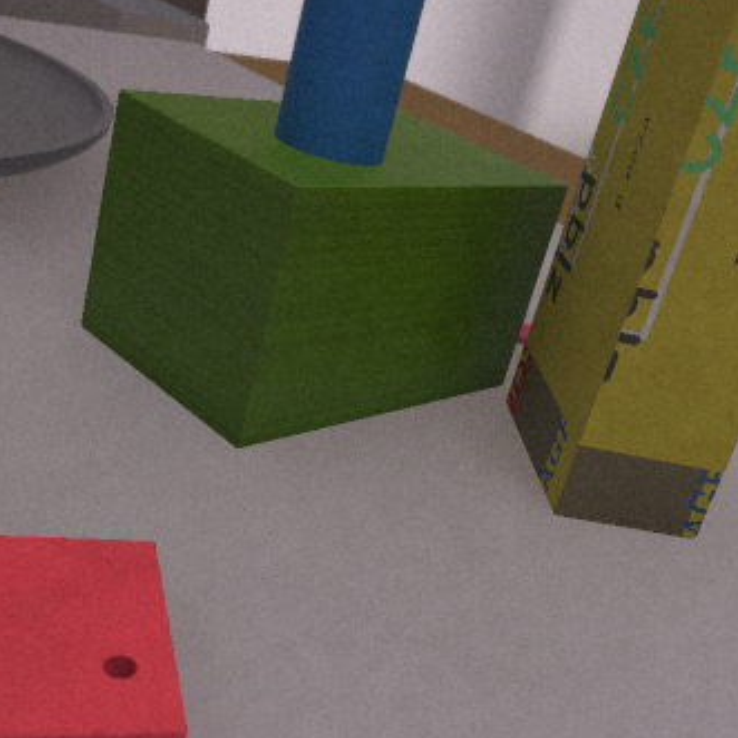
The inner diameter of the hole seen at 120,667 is 5 mm.
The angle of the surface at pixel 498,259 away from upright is 0°.
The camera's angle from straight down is 67°.
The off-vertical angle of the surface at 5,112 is 76°.
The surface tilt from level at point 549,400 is 90°.
